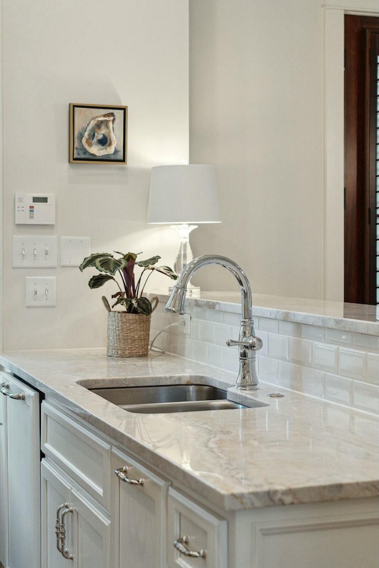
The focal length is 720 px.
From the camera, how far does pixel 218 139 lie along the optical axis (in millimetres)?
3293

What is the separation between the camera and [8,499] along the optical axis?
8.36ft

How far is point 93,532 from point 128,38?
2026mm

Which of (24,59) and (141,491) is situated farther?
(24,59)

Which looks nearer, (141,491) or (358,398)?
(141,491)

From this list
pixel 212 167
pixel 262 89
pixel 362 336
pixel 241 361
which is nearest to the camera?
pixel 362 336

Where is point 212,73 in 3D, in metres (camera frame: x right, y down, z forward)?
(0.10, -0.96, 3.28)

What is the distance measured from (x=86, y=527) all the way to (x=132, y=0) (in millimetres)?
2118

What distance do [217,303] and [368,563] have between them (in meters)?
1.25

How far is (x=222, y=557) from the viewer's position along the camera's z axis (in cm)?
108

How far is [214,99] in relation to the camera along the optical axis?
10.8ft

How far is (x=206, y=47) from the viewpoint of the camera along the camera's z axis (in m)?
3.28

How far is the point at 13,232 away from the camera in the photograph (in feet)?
9.28

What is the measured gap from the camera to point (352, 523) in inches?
44.4

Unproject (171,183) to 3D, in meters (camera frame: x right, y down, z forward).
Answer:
(-0.07, -0.38, 2.71)

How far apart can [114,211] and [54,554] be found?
1.41 meters

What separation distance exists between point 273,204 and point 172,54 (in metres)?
0.84

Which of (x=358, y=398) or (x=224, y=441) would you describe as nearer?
(x=224, y=441)

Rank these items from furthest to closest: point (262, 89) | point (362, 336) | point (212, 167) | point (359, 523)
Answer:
point (262, 89)
point (212, 167)
point (362, 336)
point (359, 523)

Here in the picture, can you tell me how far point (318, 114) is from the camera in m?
3.45

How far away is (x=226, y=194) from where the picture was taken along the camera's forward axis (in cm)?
331

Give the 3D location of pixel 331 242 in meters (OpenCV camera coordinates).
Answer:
(0.69, -0.20, 3.47)

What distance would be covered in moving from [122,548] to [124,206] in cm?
171
